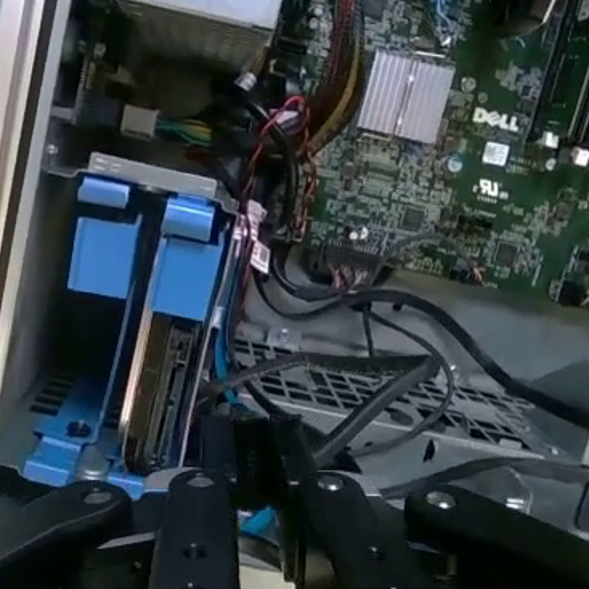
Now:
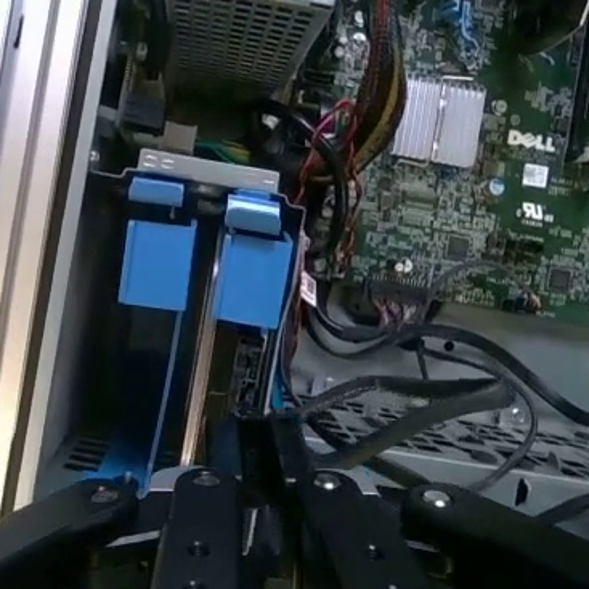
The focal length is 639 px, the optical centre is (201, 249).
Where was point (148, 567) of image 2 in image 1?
on the gripper
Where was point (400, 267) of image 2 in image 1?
[355, 235]
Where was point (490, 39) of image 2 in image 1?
[467, 14]
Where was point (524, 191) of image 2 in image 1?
[482, 168]
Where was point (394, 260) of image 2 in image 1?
[350, 228]
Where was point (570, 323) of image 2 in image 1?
[511, 294]
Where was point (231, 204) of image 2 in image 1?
[169, 210]
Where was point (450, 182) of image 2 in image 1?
[412, 155]
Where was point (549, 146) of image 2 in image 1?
[513, 126]
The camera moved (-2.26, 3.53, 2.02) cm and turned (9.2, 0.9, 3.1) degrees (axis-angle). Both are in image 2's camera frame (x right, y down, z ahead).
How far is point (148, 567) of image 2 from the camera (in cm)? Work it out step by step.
In image 1: it moves with the camera, so can't triangulate
Estimated depth ≈ 9.9 cm
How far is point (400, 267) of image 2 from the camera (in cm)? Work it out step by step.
In image 1: (355, 235)
Lens distortion: small
With the camera's turn undone = (355, 235) rotated by (-9.2, -0.9, -3.1) degrees = (347, 330)
Parallax in y = 330 − 267 = 63 px
Pixels from centre = 330 − 249 = 81 px
Depth = (focal length × move down − pixels from centre × move ahead) ÷ parallax = (639 × 3.53 − 81 × 2.02) ÷ 63 = (2255.67 − 163.62) ÷ 63 = 2092.05 ÷ 63 = 33.2 cm
